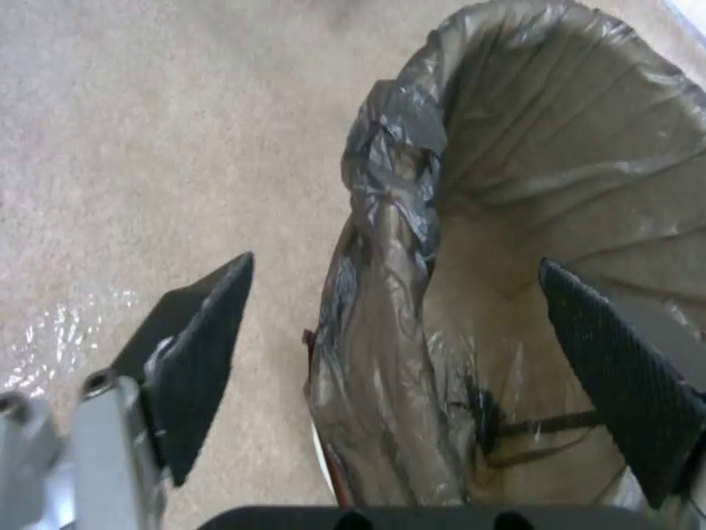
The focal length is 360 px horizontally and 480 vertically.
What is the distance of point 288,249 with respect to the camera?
356 millimetres

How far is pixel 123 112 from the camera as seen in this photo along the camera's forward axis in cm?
33.8

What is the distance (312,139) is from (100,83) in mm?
207

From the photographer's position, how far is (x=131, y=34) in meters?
0.363

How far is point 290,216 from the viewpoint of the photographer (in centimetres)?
36.7

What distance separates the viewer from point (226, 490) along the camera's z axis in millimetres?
278

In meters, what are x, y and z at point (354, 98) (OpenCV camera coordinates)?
(0.003, -0.158, 0.443)

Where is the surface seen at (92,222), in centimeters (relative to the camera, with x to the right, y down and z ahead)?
(-22.0, -3.0, 30.2)

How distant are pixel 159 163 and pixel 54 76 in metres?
0.109

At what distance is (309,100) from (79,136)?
8.87 inches

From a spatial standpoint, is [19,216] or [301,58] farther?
[301,58]

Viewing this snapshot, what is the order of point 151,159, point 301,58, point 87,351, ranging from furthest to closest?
1. point 301,58
2. point 151,159
3. point 87,351

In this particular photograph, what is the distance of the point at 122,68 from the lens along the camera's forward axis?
35.0cm

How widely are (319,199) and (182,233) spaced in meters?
0.138

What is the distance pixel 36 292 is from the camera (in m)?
0.274

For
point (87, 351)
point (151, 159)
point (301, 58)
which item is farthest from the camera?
point (301, 58)

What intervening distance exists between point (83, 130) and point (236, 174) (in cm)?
13.5

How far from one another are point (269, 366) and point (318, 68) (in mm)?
277

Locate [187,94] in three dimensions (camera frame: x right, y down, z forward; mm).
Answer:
(-170, -135, 366)

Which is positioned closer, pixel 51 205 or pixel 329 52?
pixel 51 205

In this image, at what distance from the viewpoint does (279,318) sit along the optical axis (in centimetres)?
33.3

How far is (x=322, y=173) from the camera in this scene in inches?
15.66

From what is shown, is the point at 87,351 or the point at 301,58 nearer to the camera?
the point at 87,351
